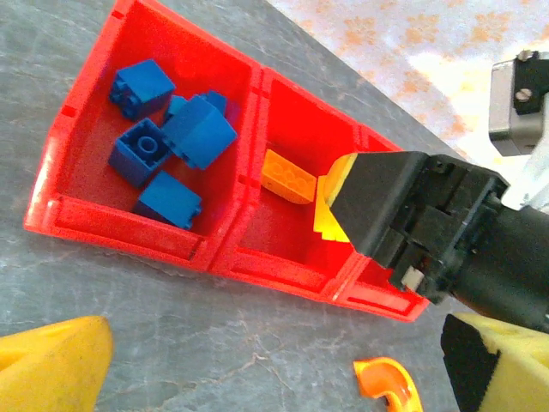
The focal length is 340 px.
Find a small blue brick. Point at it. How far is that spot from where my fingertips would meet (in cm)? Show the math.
Where the fingertips would meet: pixel (274, 331), depth ~ 9.4 cm
Small blue brick: pixel (166, 201), depth ~ 25.1 cm
Forward = object depth - fingertip depth = 25.1 - 9.4 = 15.7 cm
Right of the fingertips ~ -7.8 cm
Down from the fingertips ~ -3.9 cm
Total distance = sqrt(forward**2 + right**2 + down**2) = sqrt(15.7**2 + (-7.8)**2 + (-3.9)**2) = 18.0 cm
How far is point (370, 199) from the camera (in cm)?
17.4
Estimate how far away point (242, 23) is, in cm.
43.3
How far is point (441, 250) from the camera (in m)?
0.14
